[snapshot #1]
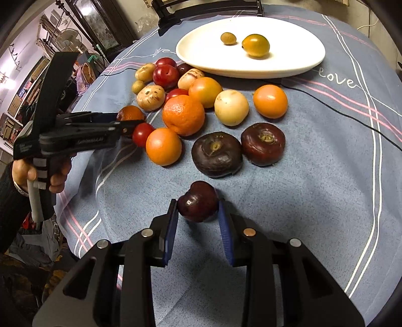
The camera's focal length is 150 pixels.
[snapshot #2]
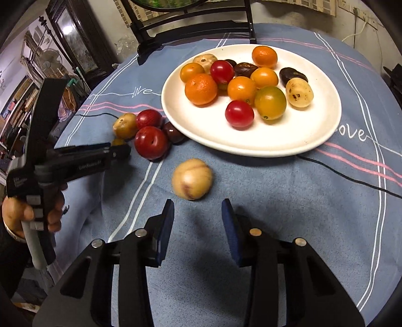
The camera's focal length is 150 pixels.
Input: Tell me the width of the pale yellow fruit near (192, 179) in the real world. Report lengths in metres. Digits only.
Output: 0.038
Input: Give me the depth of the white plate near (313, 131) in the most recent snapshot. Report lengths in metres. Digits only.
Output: 0.136
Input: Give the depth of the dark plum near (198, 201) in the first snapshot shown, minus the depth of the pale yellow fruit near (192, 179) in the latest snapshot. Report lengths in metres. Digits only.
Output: -0.027
